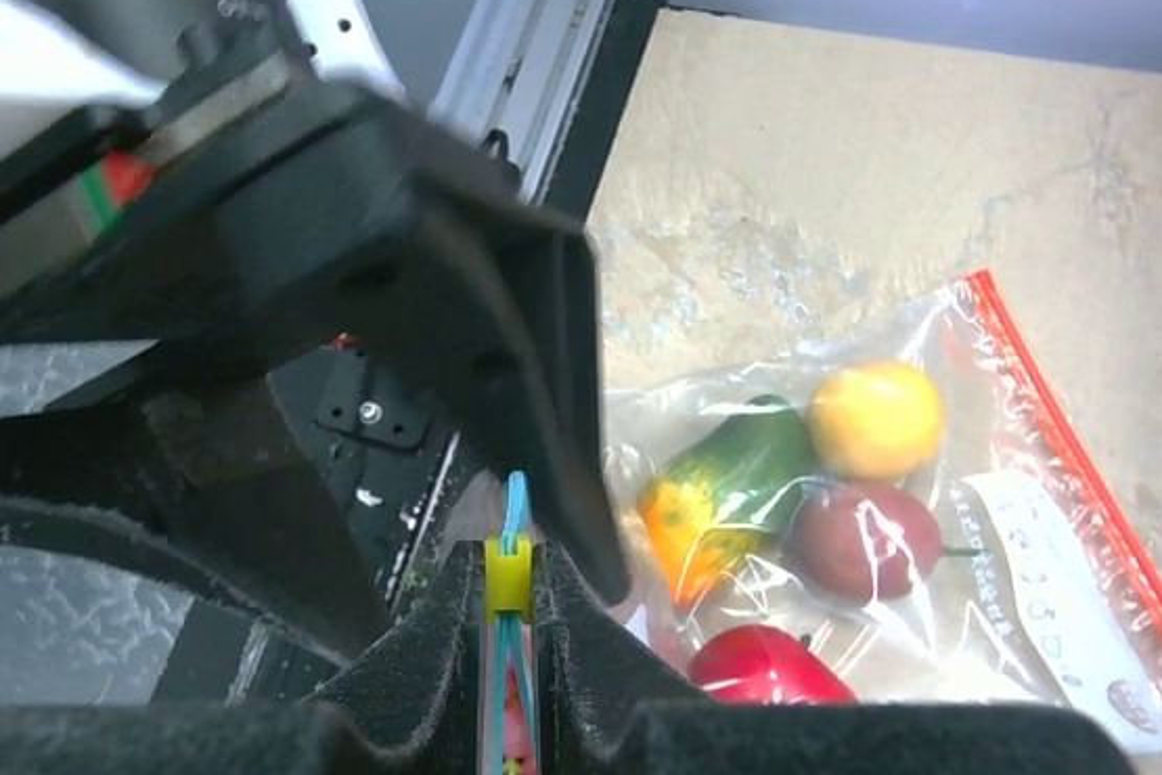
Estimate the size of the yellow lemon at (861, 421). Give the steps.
Real size ≈ 6.3 cm
Endpoints: (809, 421), (943, 421)
Size in pixels = 943 − 809 = 134 px
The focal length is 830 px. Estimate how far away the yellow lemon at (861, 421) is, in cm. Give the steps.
Depth = focal length × real size ÷ size in pixels = 830 × 6.3 ÷ 134 = 39.0 cm
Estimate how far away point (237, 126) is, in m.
0.09
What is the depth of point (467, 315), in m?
0.11
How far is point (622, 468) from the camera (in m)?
0.45
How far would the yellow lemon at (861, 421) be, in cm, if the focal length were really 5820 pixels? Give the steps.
Depth = focal length × real size ÷ size in pixels = 5820 × 6.3 ÷ 134 = 273.6 cm
